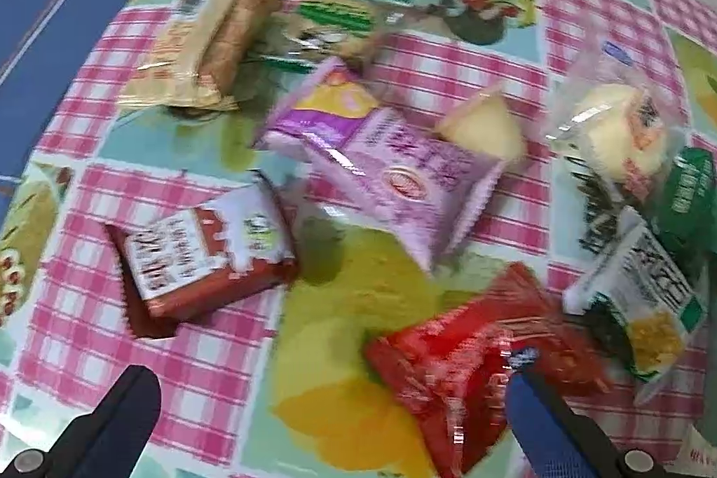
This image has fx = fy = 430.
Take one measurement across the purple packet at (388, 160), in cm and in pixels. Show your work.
Real size ≈ 10.0 cm
Endpoints: (293, 90), (473, 223)
Size in the image = √((473 - 293)² + (223 - 90)²) = 224 px
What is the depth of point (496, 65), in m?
0.23
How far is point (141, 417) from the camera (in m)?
0.09
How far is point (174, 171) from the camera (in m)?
0.20
